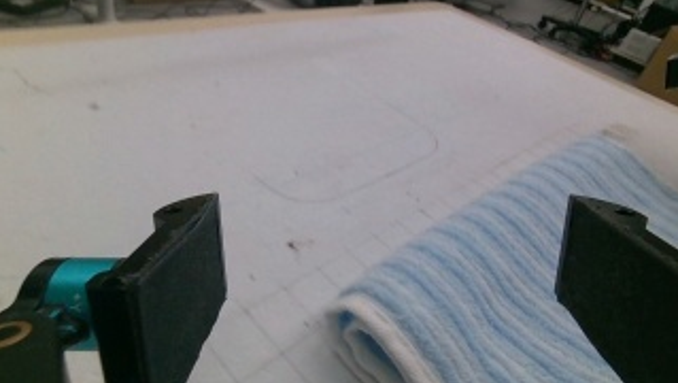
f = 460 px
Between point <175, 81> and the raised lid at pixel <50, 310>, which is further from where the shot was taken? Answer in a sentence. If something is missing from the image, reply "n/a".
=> n/a
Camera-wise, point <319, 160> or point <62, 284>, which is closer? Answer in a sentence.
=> Point <62, 284> sits closer.
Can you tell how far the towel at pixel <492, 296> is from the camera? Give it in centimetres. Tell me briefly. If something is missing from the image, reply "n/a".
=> 20.9 cm, roughly.
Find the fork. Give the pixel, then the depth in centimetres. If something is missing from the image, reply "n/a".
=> n/a
